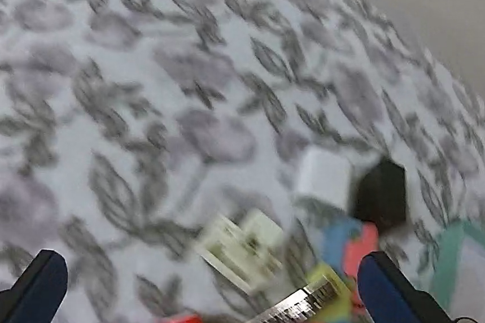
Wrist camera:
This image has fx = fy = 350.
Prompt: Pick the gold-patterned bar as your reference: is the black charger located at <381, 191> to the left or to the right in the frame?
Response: right

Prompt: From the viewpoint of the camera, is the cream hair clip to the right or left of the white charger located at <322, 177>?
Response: left

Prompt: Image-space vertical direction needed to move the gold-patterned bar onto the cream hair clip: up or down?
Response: up

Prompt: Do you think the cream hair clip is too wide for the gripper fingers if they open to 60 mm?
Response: No

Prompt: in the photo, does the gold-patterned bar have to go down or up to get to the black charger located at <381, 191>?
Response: up

